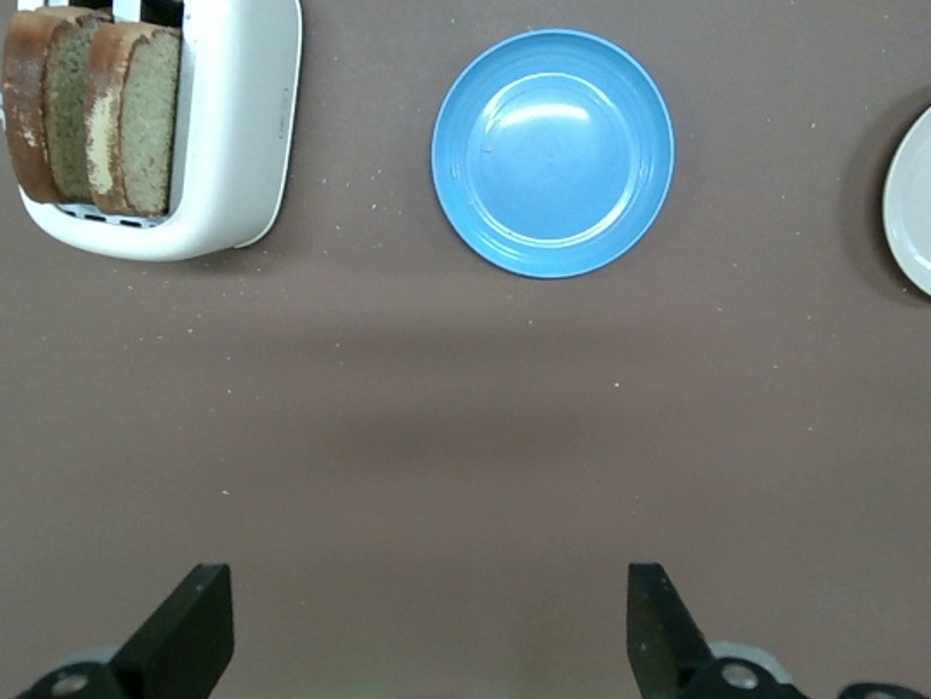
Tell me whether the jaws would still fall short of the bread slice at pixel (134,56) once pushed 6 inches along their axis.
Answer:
yes
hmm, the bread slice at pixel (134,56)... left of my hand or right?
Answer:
left
